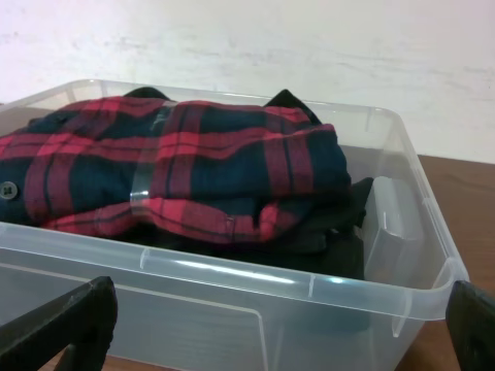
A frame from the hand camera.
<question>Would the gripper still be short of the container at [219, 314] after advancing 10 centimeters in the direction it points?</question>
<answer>no</answer>
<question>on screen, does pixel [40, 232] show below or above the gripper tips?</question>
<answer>above</answer>
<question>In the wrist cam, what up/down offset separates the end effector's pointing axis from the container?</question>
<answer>7.2 centimeters down</answer>
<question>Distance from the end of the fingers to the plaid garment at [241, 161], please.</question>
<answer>around 13.9 centimeters</answer>
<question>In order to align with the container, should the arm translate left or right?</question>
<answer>left</answer>
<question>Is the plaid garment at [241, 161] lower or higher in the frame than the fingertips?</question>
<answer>higher</answer>
